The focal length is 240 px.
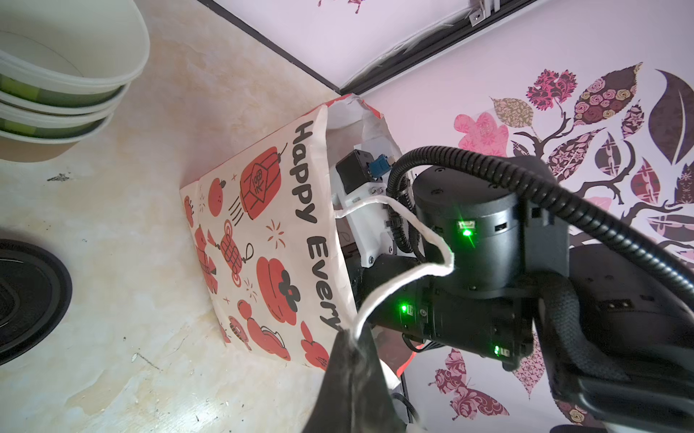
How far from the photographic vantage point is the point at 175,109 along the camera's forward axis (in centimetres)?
33.1

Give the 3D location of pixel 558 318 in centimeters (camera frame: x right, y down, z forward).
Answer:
(10.4, 5.3, 12.2)

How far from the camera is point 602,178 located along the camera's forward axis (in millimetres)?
495

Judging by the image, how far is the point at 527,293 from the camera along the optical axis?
13.2cm

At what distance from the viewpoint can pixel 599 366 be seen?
0.114m

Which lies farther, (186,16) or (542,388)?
(542,388)

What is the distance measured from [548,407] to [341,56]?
3.094 ft

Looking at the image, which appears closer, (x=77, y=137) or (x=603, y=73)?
(x=77, y=137)

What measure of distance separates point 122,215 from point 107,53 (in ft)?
0.529

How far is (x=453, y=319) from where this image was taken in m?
0.159

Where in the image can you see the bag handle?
(405, 276)

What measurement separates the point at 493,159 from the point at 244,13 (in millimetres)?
570

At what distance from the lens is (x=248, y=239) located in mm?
208

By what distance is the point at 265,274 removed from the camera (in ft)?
0.650

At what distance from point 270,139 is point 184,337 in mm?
259

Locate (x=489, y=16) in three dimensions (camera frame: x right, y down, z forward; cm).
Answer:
(33.0, -42.2, 57.8)

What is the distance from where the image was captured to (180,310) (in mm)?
291

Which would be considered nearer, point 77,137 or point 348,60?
point 77,137
